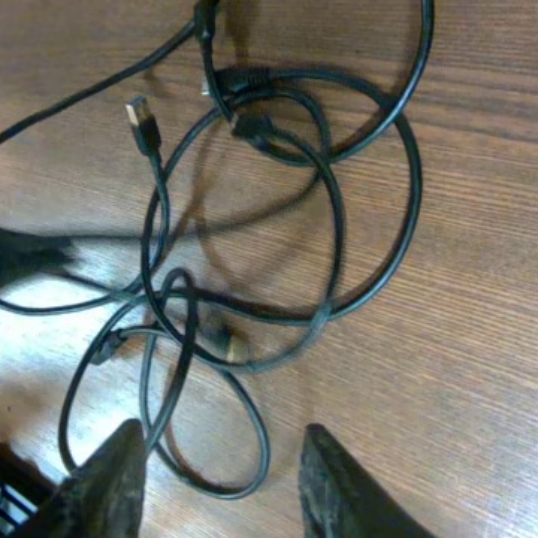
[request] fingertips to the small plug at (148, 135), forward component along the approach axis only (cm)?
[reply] about 23.2 cm
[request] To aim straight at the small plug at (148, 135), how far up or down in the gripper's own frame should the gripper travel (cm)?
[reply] 2.2 cm up
